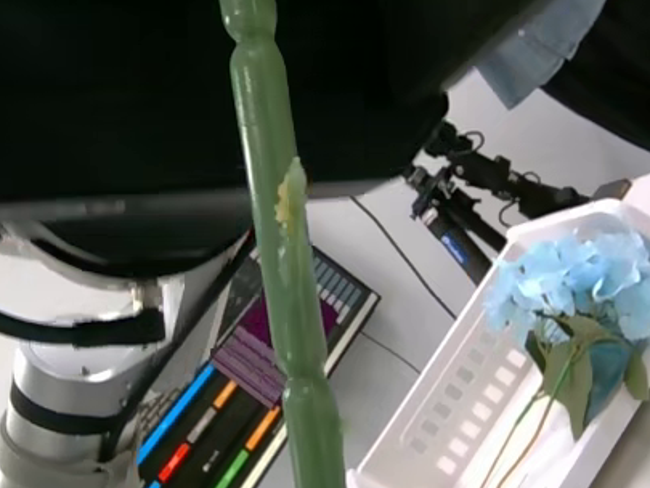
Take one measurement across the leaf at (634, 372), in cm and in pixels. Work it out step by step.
Actual size ≈ 3.5 cm
Edges: (632, 354), (639, 400)
Size in pixels = √((639 - 632)² + (400 - 354)²) = 47 px
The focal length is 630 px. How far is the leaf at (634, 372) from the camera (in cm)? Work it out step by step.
Distance = focal length × actual size / size in pixels = 630 × 3.5 / 47 = 46.9 cm
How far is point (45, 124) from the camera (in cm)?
10.8
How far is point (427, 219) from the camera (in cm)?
113.8
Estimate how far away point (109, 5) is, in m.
0.11
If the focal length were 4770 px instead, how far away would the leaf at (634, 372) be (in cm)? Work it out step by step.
Distance = focal length × actual size / size in pixels = 4770 × 3.5 / 47 = 355.2 cm
